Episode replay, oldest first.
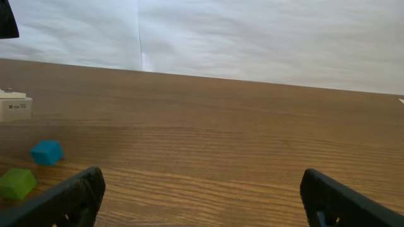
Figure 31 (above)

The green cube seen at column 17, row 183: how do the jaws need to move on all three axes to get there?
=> Left 22.9 centimeters / down 12.0 centimeters / forward 10.7 centimeters.
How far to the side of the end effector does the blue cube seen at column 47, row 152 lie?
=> Left 22.7 centimeters.
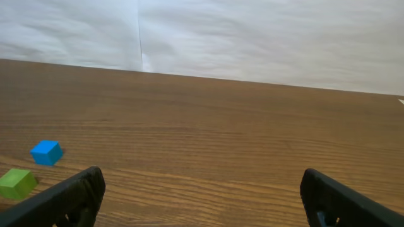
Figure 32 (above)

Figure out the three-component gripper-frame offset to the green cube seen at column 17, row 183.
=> Left 22.9 centimeters / down 12.0 centimeters / forward 10.7 centimeters.
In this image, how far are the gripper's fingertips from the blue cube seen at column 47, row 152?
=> 30.3 centimeters.
